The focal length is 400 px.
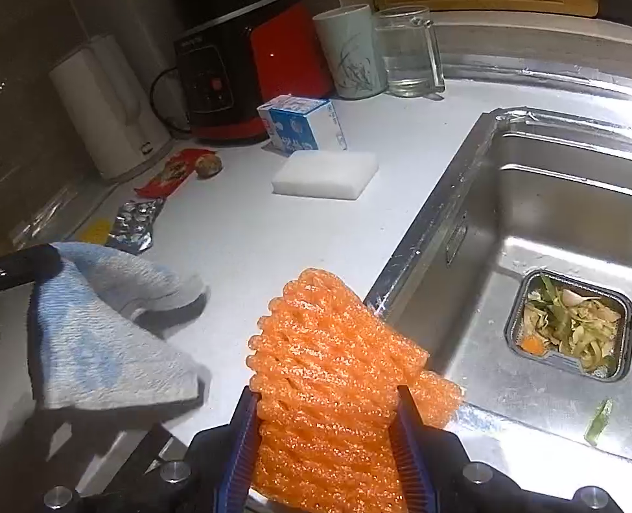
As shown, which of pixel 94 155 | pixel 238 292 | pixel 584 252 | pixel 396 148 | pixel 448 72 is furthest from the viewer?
pixel 94 155

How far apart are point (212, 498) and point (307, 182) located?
1.143ft

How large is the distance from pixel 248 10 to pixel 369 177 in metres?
0.307

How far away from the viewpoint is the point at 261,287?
32.3 cm

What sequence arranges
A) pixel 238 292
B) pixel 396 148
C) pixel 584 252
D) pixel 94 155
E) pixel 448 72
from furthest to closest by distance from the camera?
pixel 94 155 → pixel 448 72 → pixel 584 252 → pixel 396 148 → pixel 238 292

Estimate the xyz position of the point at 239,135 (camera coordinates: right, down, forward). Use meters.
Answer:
(-0.108, -0.174, 0.547)

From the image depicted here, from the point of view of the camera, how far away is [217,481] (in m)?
0.072

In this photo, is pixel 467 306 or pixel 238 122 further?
pixel 238 122

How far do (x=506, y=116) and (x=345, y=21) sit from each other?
9.79 inches

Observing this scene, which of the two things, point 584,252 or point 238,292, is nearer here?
point 238,292

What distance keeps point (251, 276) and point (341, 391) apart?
0.730ft

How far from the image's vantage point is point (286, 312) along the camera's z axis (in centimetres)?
13.8

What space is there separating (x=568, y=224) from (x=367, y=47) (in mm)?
370

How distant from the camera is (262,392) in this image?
122 mm

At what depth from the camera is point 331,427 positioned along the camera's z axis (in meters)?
0.119

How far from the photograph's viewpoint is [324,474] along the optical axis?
0.117 m

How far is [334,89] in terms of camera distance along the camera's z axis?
600 millimetres

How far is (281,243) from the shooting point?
1.175ft

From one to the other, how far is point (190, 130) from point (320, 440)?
2.154 ft

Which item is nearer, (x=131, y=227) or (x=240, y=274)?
(x=240, y=274)

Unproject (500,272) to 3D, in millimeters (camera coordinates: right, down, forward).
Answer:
(248, 17, 499)

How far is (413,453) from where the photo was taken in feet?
0.279

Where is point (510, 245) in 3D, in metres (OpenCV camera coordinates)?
(0.276, -0.020, 0.522)
